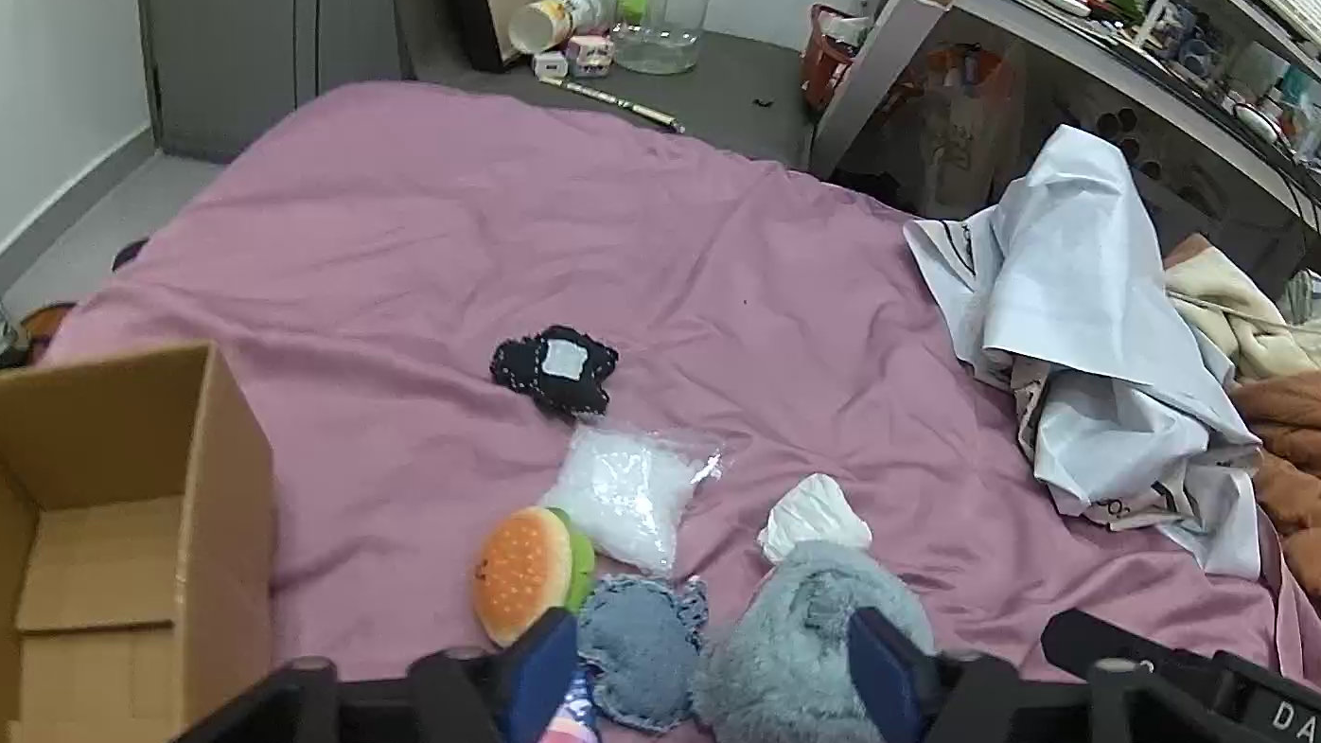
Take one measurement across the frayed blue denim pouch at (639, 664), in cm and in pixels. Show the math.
Actual span ≈ 6.2 cm
Endpoints: (634, 729), (646, 577)
Span in pixels = √((646 - 634)² + (729 - 577)²) = 152 px
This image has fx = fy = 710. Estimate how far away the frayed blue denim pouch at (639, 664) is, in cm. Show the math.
Depth = focal length × actual span / span in pixels = 710 × 6.2 / 152 = 29.0 cm
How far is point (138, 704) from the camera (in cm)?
21.0
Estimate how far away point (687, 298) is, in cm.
44.1
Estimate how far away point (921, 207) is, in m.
0.925
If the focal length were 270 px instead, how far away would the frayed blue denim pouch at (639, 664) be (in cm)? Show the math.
Depth = focal length × actual span / span in pixels = 270 × 6.2 / 152 = 11.0 cm
